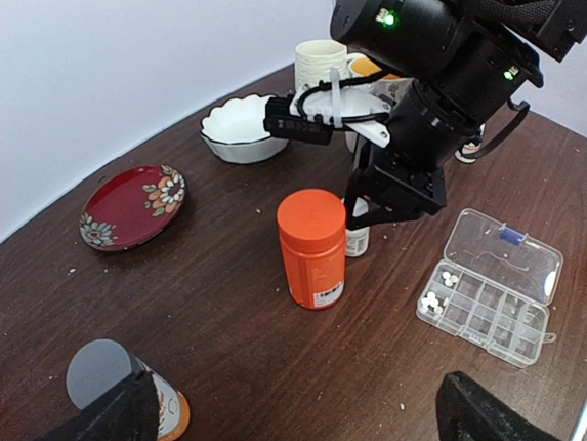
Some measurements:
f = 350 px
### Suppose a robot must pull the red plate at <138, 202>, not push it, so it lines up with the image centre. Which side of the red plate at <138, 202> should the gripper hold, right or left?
Right

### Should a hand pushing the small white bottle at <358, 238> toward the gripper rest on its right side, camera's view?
Yes

